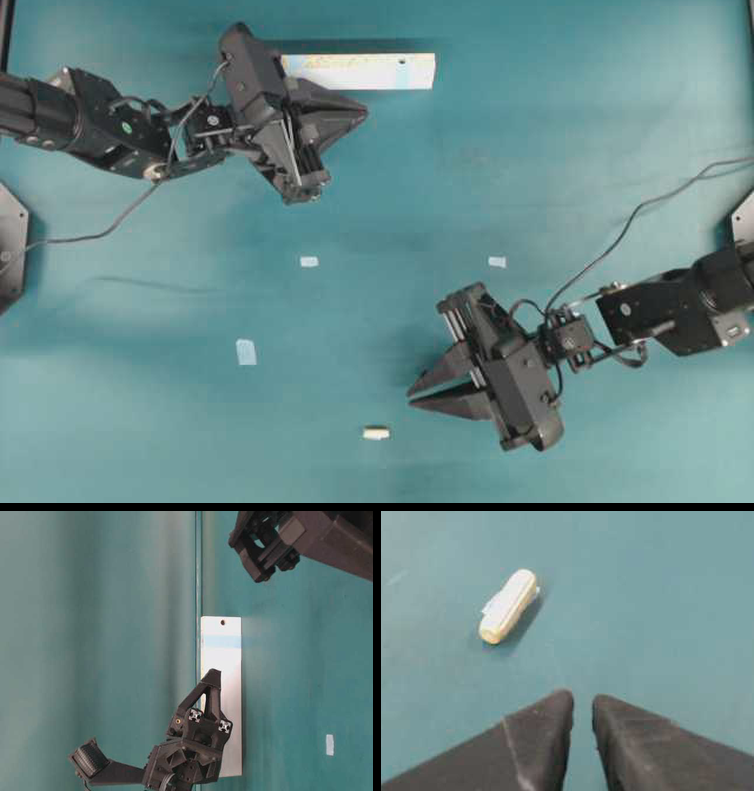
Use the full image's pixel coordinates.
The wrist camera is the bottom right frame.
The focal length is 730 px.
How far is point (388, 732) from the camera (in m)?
0.188
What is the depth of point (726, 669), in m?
0.216
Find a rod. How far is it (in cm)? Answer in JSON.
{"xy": [508, 608], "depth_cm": 20.7}
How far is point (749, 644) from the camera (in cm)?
22.2
